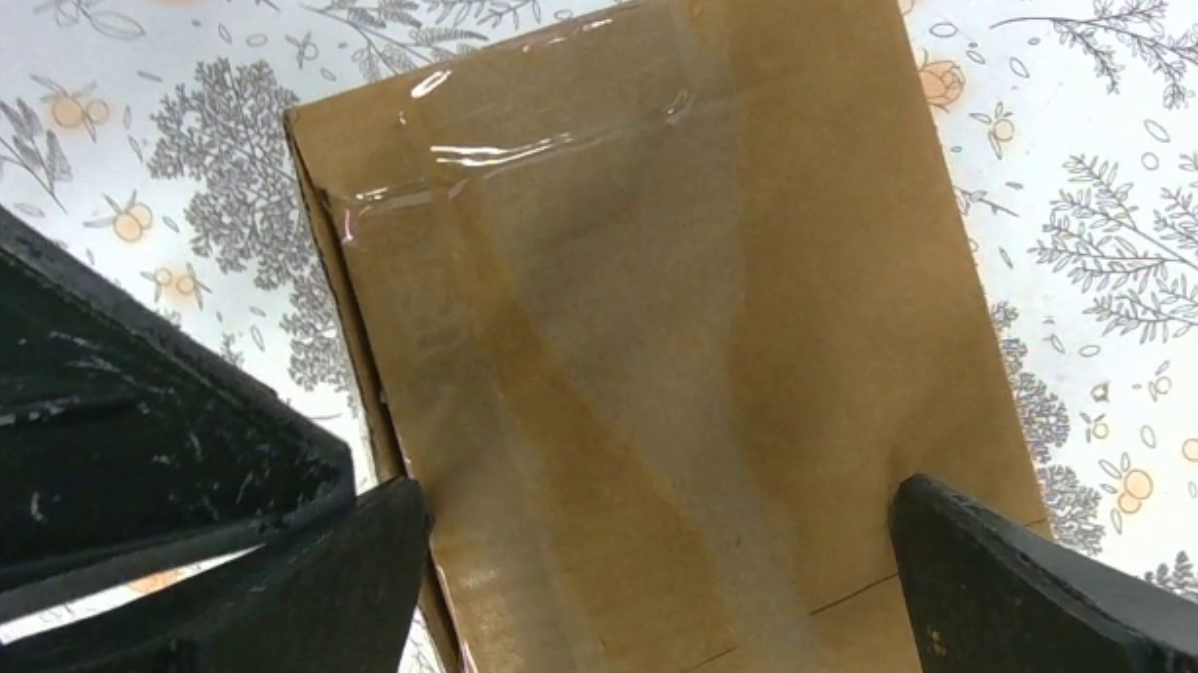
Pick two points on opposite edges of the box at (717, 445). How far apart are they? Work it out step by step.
Physical span ≈ 10.5 cm
Opposite edges: (438, 527), (1002, 363)
Span in the image = √((1002 − 438)² + (527 − 363)²) = 587 px
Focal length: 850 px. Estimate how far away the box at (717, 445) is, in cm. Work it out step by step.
Distance = focal length × physical span / span in the image = 850 × 10.5 / 587 = 15.2 cm
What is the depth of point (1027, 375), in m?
0.309
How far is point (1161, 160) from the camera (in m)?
0.308
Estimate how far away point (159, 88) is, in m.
0.308
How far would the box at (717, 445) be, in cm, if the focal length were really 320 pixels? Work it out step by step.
Distance = focal length × physical span / span in the image = 320 × 10.5 / 587 = 5.7 cm
